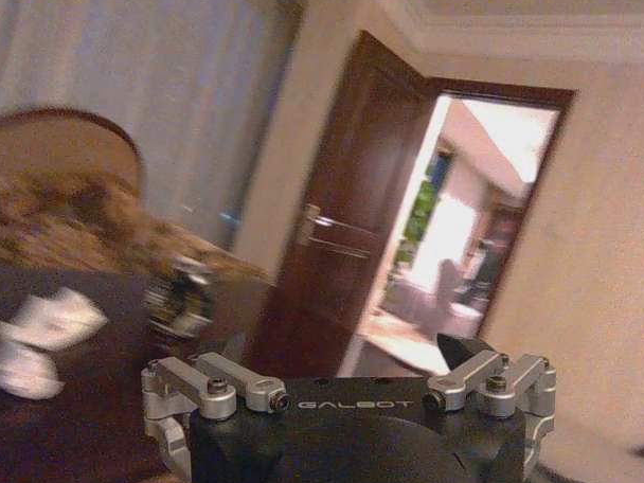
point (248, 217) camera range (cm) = 277.3
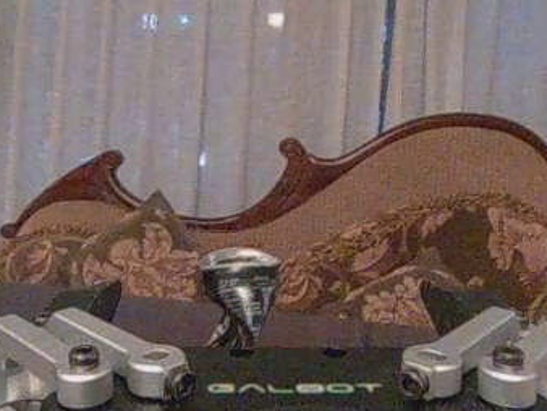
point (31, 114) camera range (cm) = 261.9
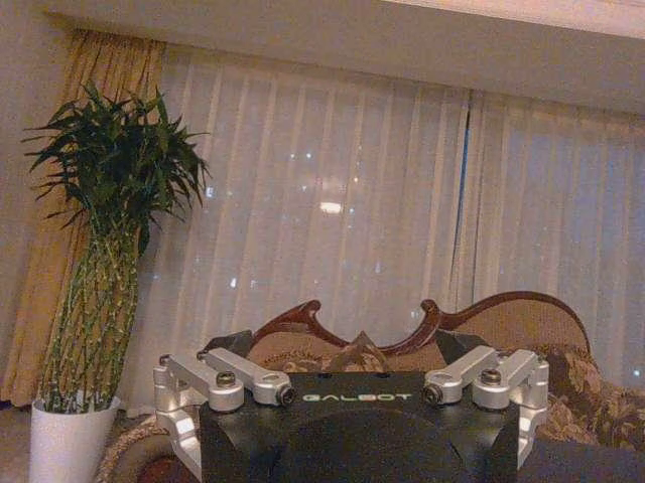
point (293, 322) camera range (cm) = 192.3
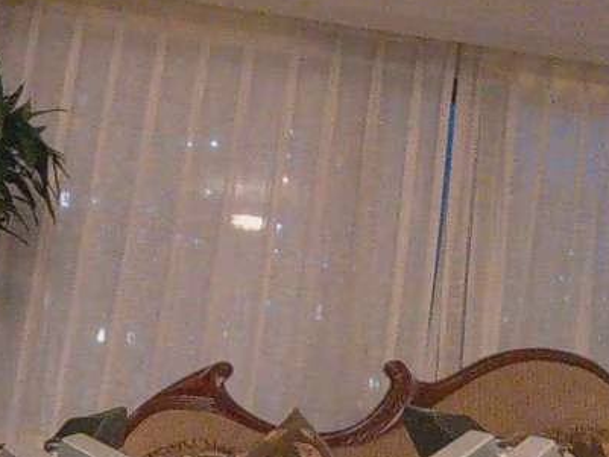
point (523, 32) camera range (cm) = 252.5
